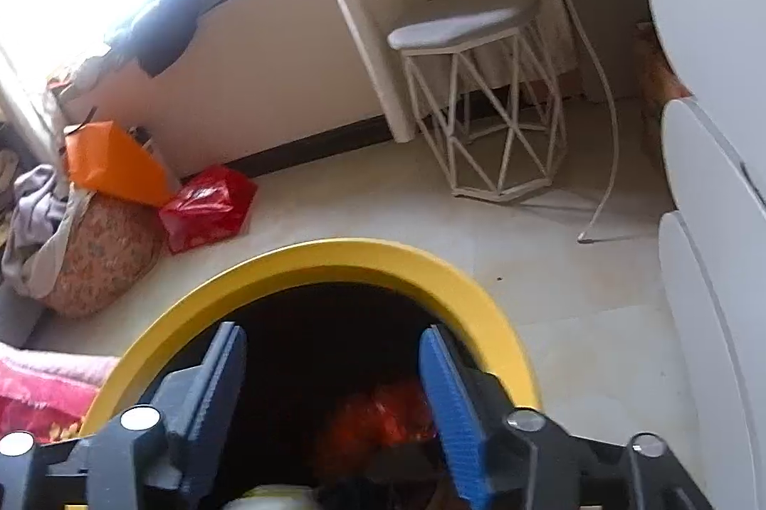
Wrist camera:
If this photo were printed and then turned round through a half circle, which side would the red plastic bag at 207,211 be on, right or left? right
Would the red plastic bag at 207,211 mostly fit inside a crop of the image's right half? no
